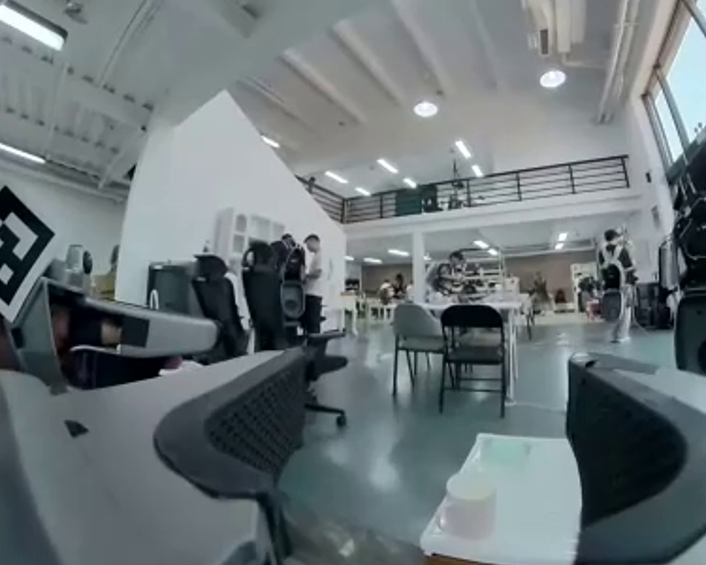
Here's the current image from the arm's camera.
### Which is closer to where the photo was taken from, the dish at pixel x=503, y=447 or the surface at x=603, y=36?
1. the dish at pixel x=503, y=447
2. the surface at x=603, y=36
1

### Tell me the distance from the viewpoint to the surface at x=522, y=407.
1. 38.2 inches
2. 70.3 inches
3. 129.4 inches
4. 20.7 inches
2

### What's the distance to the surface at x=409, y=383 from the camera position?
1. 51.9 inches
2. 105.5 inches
2

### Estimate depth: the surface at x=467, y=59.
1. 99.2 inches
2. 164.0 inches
2

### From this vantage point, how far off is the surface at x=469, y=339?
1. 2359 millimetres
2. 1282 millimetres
1

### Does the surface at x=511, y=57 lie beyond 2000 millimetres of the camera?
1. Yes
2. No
1

